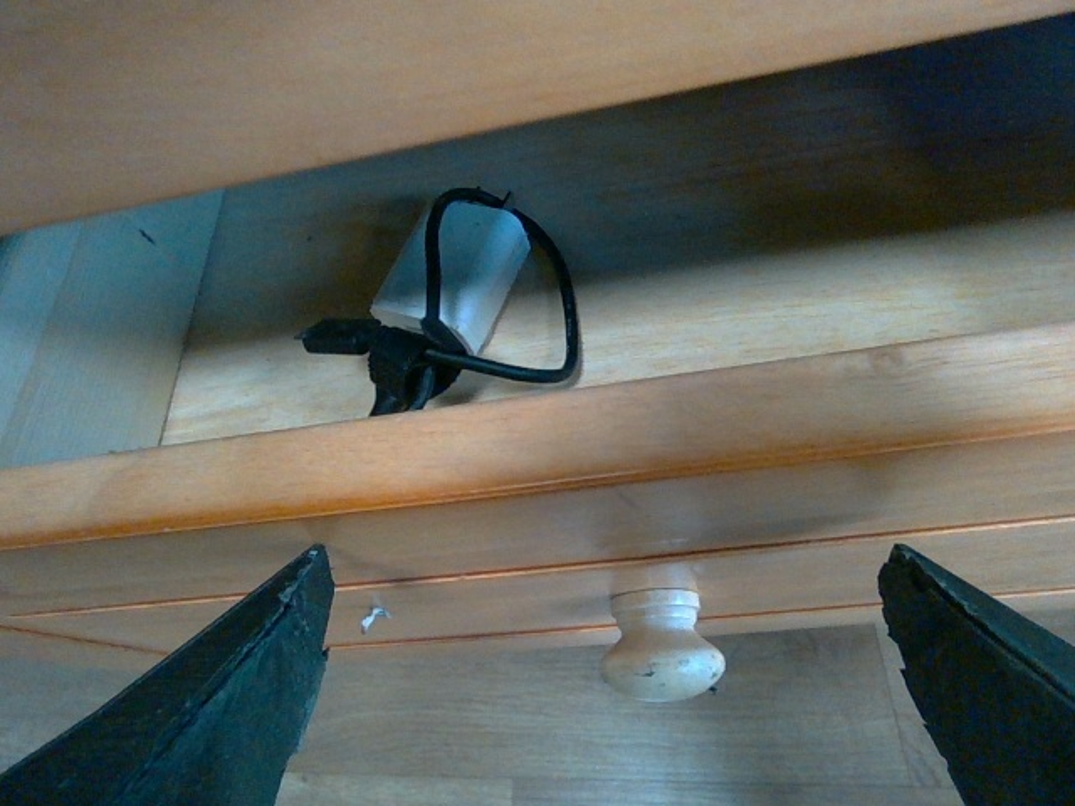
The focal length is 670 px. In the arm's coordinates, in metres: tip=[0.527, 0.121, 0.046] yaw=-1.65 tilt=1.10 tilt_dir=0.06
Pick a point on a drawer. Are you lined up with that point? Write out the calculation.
Drawer: at (504, 452)
Spot straight below the gripper: (592, 560)
Offset right in the picture ≈ -0.007 m
Offset up in the picture ≈ 0.008 m
Picture right, in the arm's axes = (cos(yaw), sin(yaw)) = (cos(-1.65), sin(-1.65)) = (-0.079, -0.997)
Picture up, in the arm's axes = (-sin(yaw), cos(yaw)) = (0.997, -0.079)
Move = offset right · picture right + offset up · picture up = -0.007 · (-0.079, -0.997) + 0.008 · (0.997, -0.079) = (0.009, 0.006) m
New position = tip + move = (0.527, 0.121) + (0.009, 0.006) = (0.536, 0.127) m
Length of the move = √(0.009² + 0.006²) = 0.011 m
Lined up (within 0.02 m)? 0.011 < 0.02, so yes
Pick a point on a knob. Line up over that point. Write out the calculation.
Knob: at (660, 643)
Spot straight below the gripper: (592, 560)
Offset right in the picture ≈ 0.006 m
Offset up in the picture ≈ -0.005 m
Picture right, in the arm's axes = (cos(yaw), sin(yaw)) = (cos(-1.65), sin(-1.65)) = (-0.079, -0.997)
Picture up, in the arm's axes = (-sin(yaw), cos(yaw)) = (0.997, -0.079)
Move = offset right · picture right + offset up · picture up = 0.006 · (-0.079, -0.997) + (-0.005) · (0.997, -0.079) = (-0.005, -0.006) m
New position = tip + move = (0.527, 0.121) + (-0.005, -0.006) = (0.522, 0.115) m
Length of the move = √((-0.005)² + (-0.006)²) = 0.008 m
Lined up before the move (within 0.02 m)? 0.008 < 0.02, so yes
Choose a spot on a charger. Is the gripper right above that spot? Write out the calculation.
Charger: at (452, 286)
Spot straight below the gripper: (592, 560)
Offset right in the picture ≈ -0.051 m
Offset up in the picture ≈ 0.111 m
Picture right, in the arm's axes = (cos(yaw), sin(yaw)) = (cos(-1.65), sin(-1.65)) = (-0.079, -0.997)
Picture up, in the arm's axes = (-sin(yaw), cos(yaw)) = (0.997, -0.079)
Move = offset right · picture right + offset up · picture up = -0.051 · (-0.079, -0.997) + 0.111 · (0.997, -0.079) = (0.115, 0.042) m
New position = tip + move = (0.527, 0.121) + (0.115, 0.042) = (0.642, 0.163) m
Length of the move = √(0.115² + 0.042²) = 0.122 m
Lined up (within 0.02 m)? 0.122 ≥ 0.02, so no
